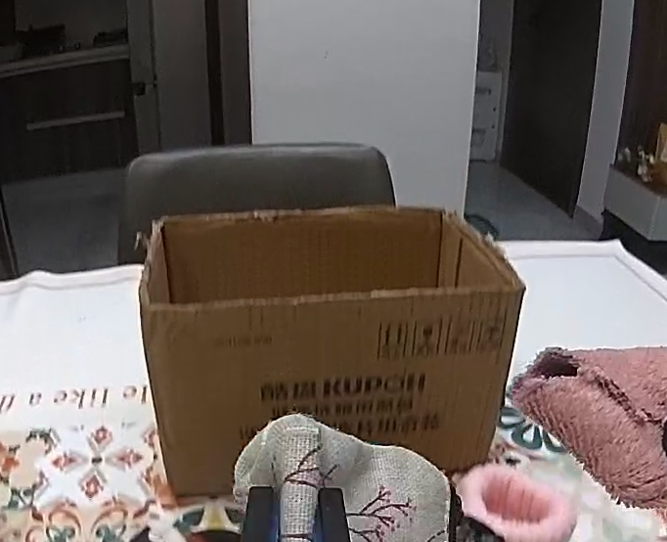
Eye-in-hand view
In this picture, how far from the camera is the spot at (272, 187)?
[A] 1.6 ft
[B] 1.0 ft
[C] 2.6 ft
[D] 0.6 ft
Answer:
[C] 2.6 ft
In this picture, how far from the camera is the spot at (357, 88)?
[A] 4.9 ft
[B] 8.9 ft
Answer:
[A] 4.9 ft
In this picture, how far from the camera is the spot at (465, 335)?
[A] 1.9 ft
[B] 1.2 ft
Answer:
[B] 1.2 ft
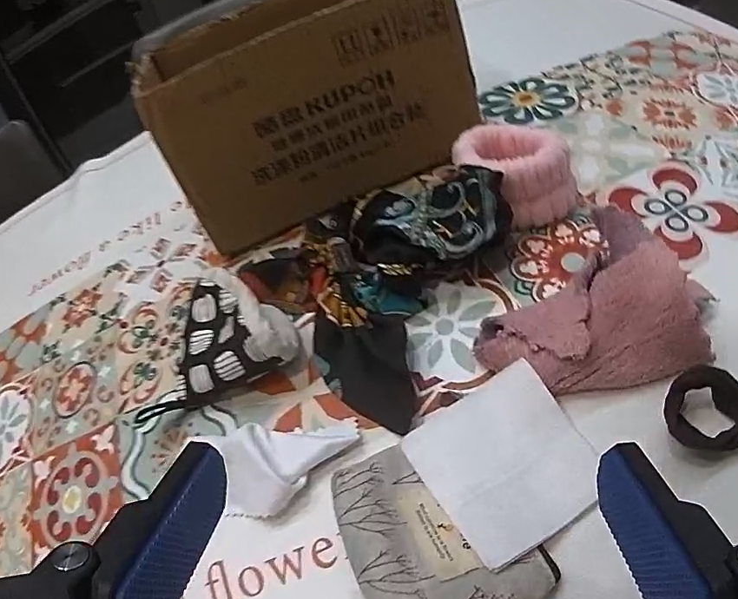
In this picture, how far from the camera is the small crumpled white cloth @ (286, 466)?
[A] 0.9 ft
[B] 0.5 ft
Answer:
[A] 0.9 ft
In this picture, how far from the camera is the dark patterned scarf @ (408, 253)?
[A] 1.0 ft
[B] 0.6 ft
[C] 1.7 ft
Answer:
[A] 1.0 ft
In this picture, how far from the camera is the folded white cloth @ (508, 475)?
[A] 1.6 ft
[B] 3.2 ft
[C] 0.7 ft
Answer:
[C] 0.7 ft
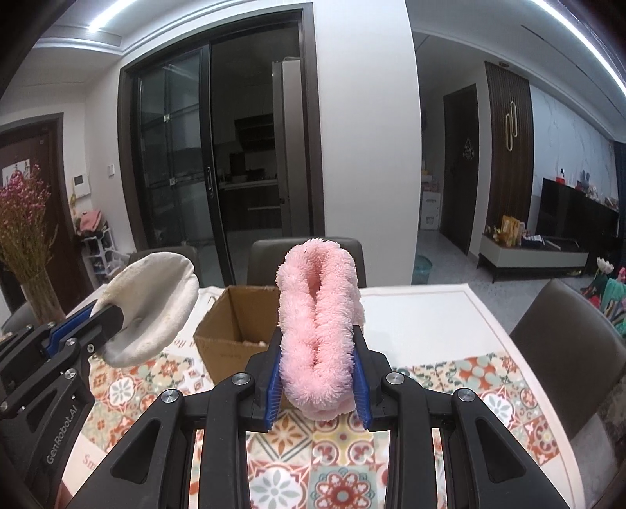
In this picture, how far from the camera is the spot at (295, 231)?
[A] 5.6 ft
[B] 21.4 ft
[C] 8.7 ft
[D] 13.7 ft
Answer:
[A] 5.6 ft
In this picture, how far from the camera is the folded fluffy pink cloth @ (319, 325)?
[A] 0.2 ft
[B] 0.1 ft
[C] 0.3 ft
Answer:
[C] 0.3 ft
In this picture, how far from the camera is the open cardboard box @ (235, 333)?
[A] 0.8 ft
[B] 1.4 ft
Answer:
[B] 1.4 ft
